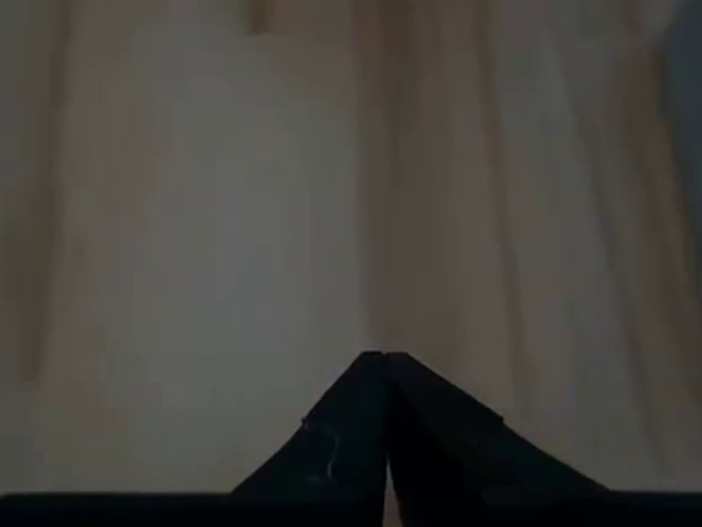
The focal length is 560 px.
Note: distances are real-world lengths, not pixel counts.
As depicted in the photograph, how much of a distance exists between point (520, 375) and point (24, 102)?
20.8 centimetres

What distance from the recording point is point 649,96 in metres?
0.220

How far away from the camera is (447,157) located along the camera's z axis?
0.686 ft

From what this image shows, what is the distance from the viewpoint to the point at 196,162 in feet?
0.671

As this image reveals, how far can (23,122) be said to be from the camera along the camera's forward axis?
0.680 ft

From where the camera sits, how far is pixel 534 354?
0.615 feet

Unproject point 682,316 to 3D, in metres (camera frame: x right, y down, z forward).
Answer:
(0.113, 0.018, 0.194)

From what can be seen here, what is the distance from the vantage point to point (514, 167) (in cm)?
20.9

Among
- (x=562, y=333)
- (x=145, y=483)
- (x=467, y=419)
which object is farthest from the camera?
(x=562, y=333)

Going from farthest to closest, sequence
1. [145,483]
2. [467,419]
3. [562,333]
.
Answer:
1. [562,333]
2. [145,483]
3. [467,419]

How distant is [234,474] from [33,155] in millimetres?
138

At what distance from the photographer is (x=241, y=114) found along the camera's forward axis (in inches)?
8.32

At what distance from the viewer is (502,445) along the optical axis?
0.068m

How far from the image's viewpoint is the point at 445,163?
208mm

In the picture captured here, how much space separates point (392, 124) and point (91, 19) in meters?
0.129

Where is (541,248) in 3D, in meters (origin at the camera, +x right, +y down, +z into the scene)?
(0.067, -0.005, 0.199)

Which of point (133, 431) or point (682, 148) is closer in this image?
point (133, 431)

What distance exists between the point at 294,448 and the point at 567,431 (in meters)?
0.141

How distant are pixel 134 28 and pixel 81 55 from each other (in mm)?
24

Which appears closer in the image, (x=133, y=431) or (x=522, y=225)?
(x=133, y=431)

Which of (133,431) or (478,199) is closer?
(133,431)

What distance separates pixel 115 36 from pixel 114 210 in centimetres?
7.5

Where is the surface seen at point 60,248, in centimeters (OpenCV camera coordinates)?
(-10.2, -0.5, 19.3)
